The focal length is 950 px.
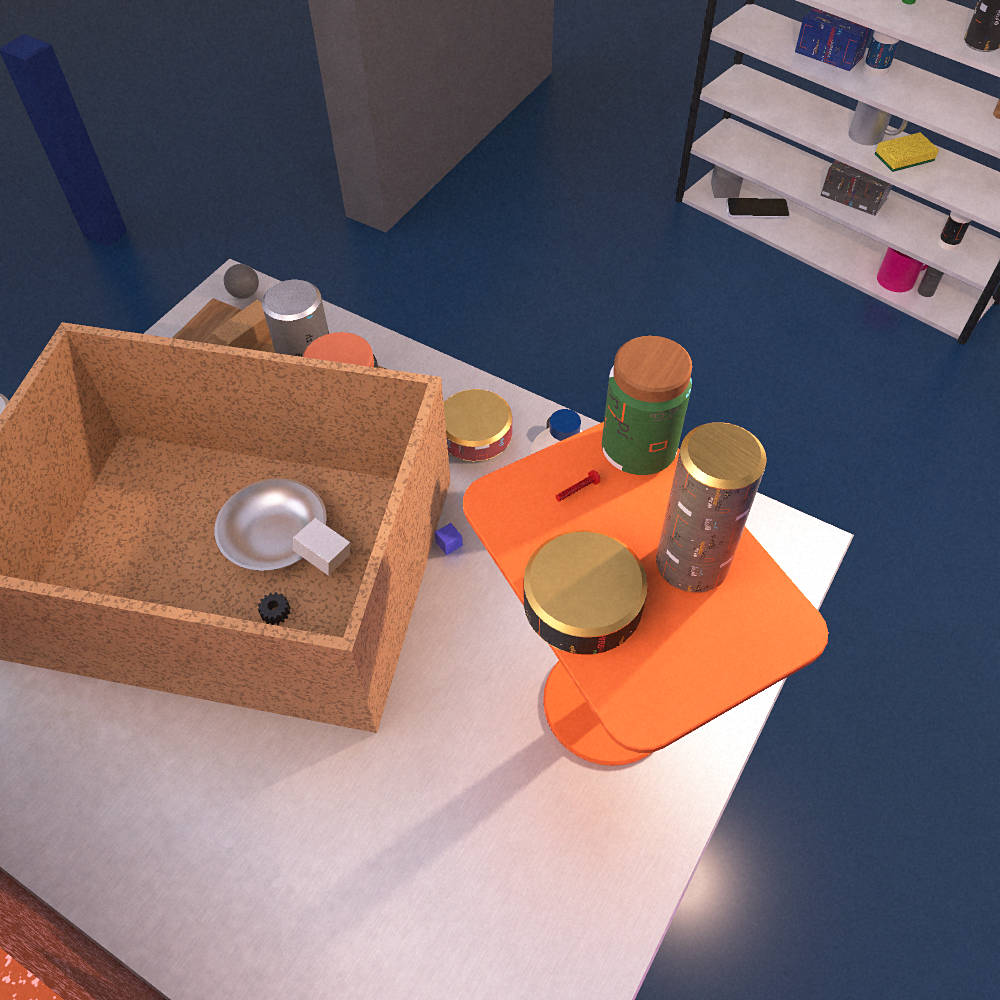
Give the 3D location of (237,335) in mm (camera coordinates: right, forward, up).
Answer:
(-320, 1163, 201)

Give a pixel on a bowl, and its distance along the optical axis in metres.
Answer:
[266,523], 1.025 metres

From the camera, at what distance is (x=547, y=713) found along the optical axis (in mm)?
895

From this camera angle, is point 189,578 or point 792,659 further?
point 189,578

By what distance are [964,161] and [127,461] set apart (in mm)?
1809

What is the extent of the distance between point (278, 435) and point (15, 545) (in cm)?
28.2

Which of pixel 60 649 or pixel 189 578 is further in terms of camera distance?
pixel 189 578

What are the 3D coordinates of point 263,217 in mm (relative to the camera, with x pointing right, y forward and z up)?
(-593, 2386, 708)

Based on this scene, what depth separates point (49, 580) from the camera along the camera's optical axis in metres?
0.992

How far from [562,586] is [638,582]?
0.171ft

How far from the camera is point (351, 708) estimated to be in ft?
2.808

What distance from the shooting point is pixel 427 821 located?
2.775 feet

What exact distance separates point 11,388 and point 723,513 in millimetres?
1906

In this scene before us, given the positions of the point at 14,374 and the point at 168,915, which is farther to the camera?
the point at 14,374

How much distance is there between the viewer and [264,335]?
119.8 cm

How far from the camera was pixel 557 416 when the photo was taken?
91.9 cm

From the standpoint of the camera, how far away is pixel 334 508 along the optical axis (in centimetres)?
104.1

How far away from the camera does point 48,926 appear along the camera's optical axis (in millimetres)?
670
